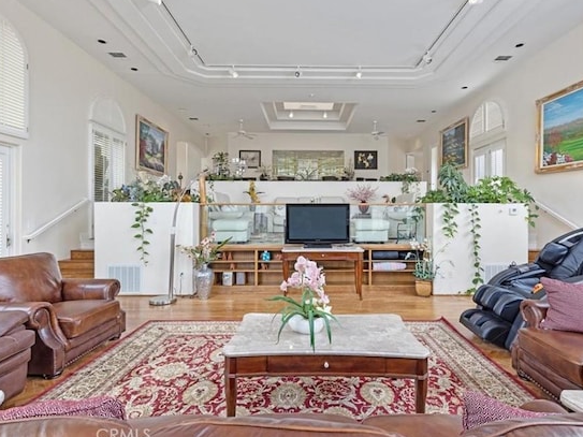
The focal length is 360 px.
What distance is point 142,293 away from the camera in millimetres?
5257

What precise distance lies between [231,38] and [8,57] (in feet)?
8.68

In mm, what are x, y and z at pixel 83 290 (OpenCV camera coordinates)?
(-1900, 658, 3415)

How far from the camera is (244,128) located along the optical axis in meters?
10.6

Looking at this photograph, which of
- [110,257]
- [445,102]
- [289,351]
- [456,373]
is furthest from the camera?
[445,102]

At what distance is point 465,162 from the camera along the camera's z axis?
7.89 meters

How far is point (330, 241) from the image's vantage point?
16.6 ft

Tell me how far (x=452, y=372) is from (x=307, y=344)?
1315 millimetres

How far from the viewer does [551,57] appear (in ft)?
16.8

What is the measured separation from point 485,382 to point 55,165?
5798 millimetres

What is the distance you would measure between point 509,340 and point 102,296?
3.61 metres

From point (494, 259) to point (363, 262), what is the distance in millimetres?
1885

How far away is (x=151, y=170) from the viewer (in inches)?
321

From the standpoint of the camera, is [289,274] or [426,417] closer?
[426,417]

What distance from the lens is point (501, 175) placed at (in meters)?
6.57

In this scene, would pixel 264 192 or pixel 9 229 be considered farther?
pixel 264 192

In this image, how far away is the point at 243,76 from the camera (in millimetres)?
6387

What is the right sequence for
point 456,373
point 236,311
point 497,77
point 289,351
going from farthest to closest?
point 497,77 → point 236,311 → point 456,373 → point 289,351

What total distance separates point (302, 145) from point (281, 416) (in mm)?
11229

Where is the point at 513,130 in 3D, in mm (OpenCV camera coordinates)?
(3934, -1557, 6123)

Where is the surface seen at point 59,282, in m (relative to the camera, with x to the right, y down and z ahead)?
(-2.12, 0.59, 3.44)

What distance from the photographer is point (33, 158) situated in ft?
15.9
